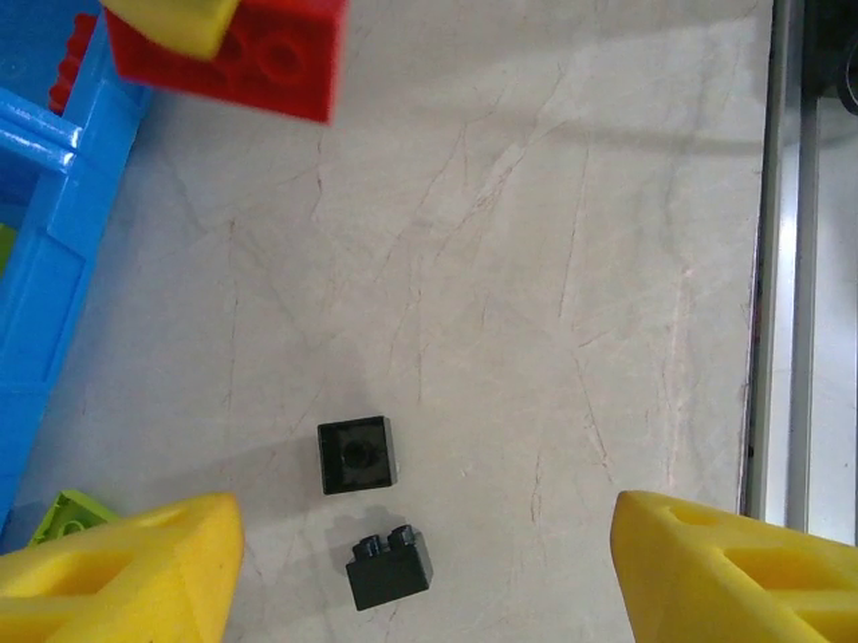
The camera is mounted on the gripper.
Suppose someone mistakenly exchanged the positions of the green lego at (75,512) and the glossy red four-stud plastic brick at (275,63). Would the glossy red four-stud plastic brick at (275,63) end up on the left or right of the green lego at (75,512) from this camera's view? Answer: left
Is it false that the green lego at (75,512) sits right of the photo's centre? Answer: yes
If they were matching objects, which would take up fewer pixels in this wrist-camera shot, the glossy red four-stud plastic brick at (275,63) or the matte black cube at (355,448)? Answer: the matte black cube
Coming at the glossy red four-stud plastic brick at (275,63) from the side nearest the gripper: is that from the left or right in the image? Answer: right
